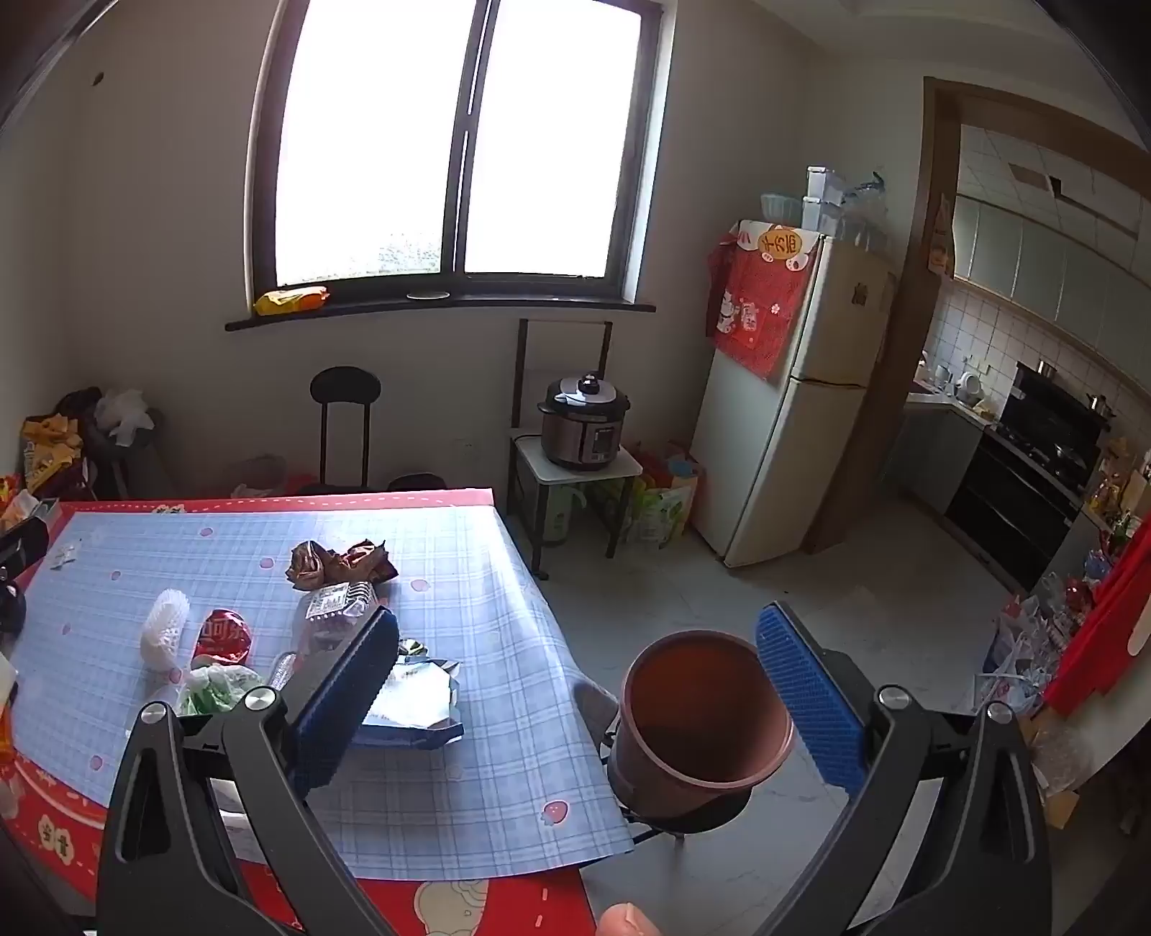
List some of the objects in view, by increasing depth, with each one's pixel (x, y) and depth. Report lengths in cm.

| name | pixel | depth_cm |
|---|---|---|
| red snack package | [224, 637] | 42.5 |
| crumpled brown paper bag | [313, 567] | 49.7 |
| brown plastic bucket | [702, 721] | 67.6 |
| clear plastic container | [824, 185] | 106.9 |
| yellow snack bag | [273, 302] | 112.1 |
| clear plastic container | [856, 230] | 116.0 |
| black chair | [352, 384] | 122.8 |
| clear plastic container | [780, 209] | 129.1 |
| electric pressure cooker | [583, 415] | 139.5 |
| white refrigerator | [769, 451] | 151.9 |
| black chair | [421, 481] | 164.6 |

